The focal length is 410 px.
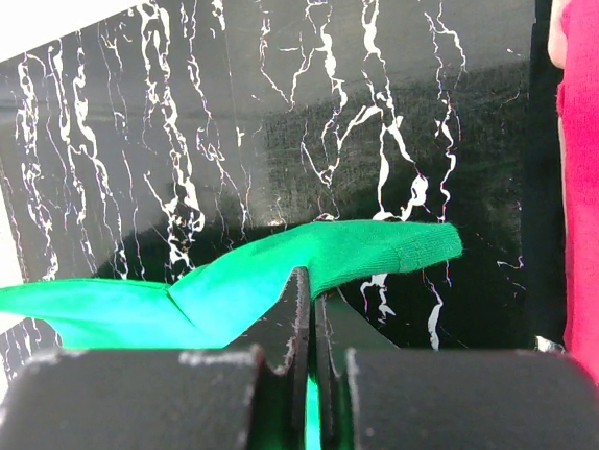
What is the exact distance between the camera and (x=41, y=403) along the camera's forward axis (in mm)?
33

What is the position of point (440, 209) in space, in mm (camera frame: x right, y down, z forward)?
(96, -11, 273)

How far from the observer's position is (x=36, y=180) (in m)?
0.54

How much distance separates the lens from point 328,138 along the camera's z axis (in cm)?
30.8

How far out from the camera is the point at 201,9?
0.35 metres

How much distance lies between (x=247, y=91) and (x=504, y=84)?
0.20 m

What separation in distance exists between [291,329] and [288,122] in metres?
0.26

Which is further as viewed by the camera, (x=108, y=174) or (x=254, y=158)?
(x=108, y=174)

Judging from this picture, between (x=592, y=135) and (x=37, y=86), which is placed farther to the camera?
(x=37, y=86)

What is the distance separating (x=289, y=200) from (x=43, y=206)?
15.31 inches

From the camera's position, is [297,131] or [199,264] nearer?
[297,131]

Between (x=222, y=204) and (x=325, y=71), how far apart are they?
0.497ft

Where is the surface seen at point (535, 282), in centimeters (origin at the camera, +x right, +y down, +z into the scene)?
(14.8, 3.6, 24.8)

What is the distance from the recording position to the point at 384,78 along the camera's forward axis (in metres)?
0.28

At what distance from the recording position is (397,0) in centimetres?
26.1

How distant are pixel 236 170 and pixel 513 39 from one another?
23.1 cm

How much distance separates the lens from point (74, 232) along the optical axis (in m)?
0.52

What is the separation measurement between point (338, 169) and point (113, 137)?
0.883 ft

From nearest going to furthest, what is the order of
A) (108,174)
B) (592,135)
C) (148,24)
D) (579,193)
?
(592,135) < (579,193) < (148,24) < (108,174)

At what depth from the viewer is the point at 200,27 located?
0.35 metres

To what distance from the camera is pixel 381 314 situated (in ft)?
1.03

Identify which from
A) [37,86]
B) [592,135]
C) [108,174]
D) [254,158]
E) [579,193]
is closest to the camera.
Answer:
[592,135]

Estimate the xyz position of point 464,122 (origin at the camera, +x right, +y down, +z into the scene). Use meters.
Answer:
(0.105, -0.065, 0.254)
